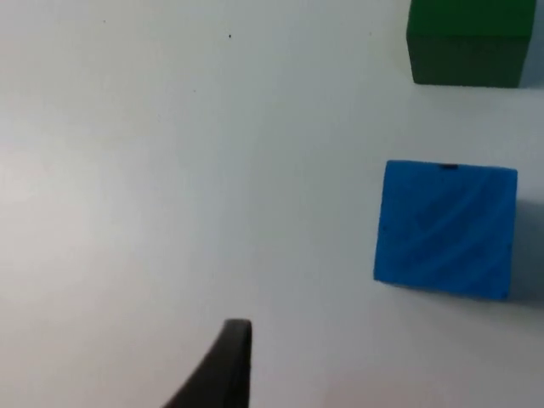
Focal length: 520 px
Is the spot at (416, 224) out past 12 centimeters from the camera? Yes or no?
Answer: yes
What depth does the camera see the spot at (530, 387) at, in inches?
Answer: Roughly 9.0 inches from the viewpoint.
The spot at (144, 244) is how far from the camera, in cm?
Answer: 30.9 centimeters or so.
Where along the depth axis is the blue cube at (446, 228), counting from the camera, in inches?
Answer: About 7.9 inches.
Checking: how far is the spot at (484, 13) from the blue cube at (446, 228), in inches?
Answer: Somewhere around 3.7 inches.
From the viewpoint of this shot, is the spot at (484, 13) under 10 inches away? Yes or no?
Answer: yes
